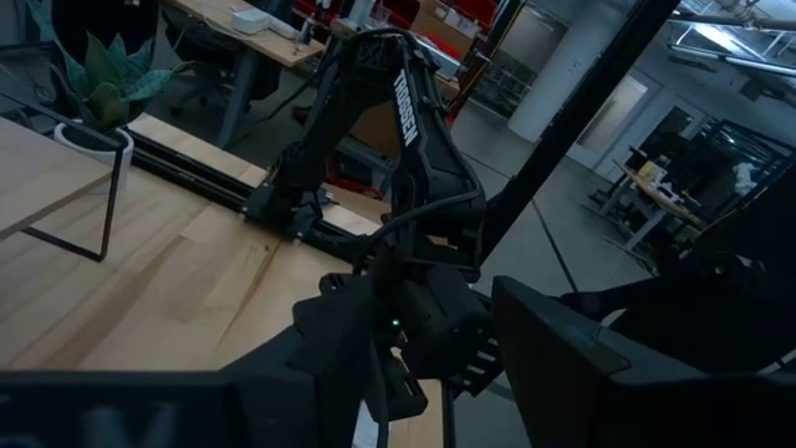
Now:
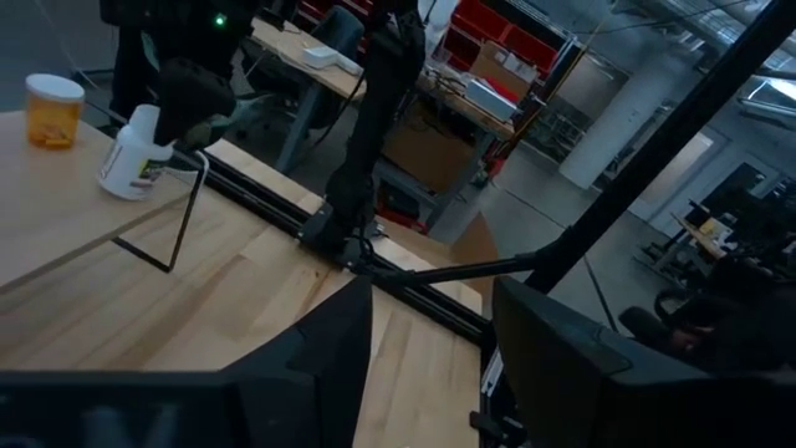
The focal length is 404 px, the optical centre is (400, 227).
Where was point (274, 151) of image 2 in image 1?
[212, 125]
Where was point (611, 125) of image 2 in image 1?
[553, 77]
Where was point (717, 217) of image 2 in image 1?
[653, 160]
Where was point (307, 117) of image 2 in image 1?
[245, 88]
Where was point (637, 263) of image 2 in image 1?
[585, 209]
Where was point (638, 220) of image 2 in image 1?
[584, 169]
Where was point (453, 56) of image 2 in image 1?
[392, 14]
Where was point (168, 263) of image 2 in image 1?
[99, 251]
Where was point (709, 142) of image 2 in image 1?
[644, 88]
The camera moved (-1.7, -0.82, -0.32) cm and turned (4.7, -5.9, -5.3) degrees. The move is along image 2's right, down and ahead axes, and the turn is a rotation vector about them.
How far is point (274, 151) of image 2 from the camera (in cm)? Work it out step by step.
Same point in image 1: (212, 125)
Lens distortion: small
Corrected for the turn = (212, 125) rotated by (-4.7, 5.9, 5.3) degrees = (271, 149)
Disparity in x = 271 - 274 = -3 px, too small to triangulate
Estimated depth ~ 299.5 cm
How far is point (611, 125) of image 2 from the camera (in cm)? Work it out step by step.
Same point in image 1: (553, 77)
Lens distortion: small
Corrected for the turn = (553, 77) rotated by (-4.7, 5.9, 5.3) degrees = (610, 124)
Disparity in x = 610 - 611 = -1 px, too small to triangulate
Estimated depth ~ 556.7 cm
